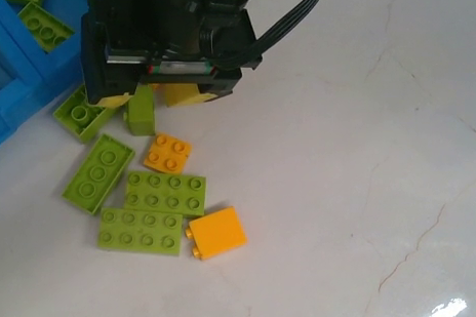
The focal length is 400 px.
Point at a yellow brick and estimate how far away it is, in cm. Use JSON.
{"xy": [219, 232], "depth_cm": 31.6}
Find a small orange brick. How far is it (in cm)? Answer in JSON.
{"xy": [168, 154], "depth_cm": 33.7}
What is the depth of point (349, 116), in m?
0.359
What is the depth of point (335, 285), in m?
0.322
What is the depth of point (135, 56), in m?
0.227
